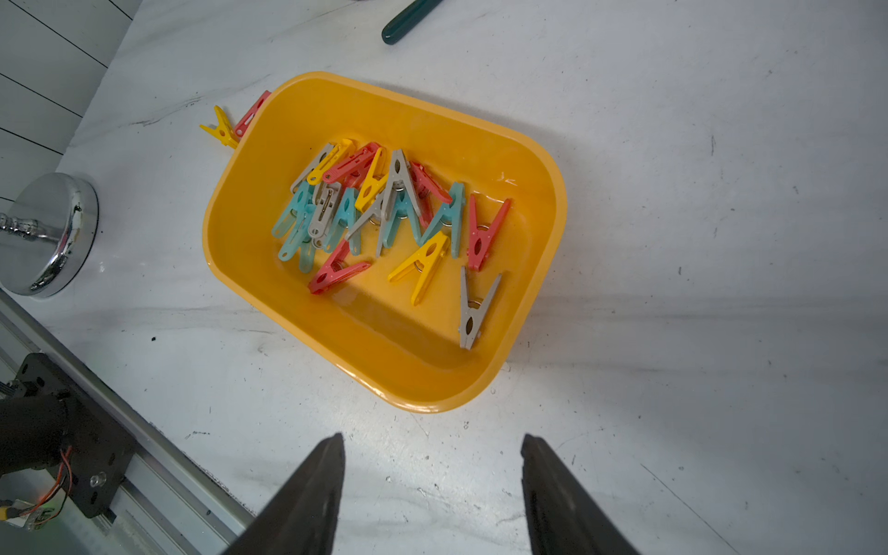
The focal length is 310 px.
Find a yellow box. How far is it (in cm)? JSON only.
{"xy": [390, 342], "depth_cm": 24.6}
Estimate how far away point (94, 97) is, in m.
0.448
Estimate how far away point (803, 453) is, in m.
0.172
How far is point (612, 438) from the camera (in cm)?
19.7
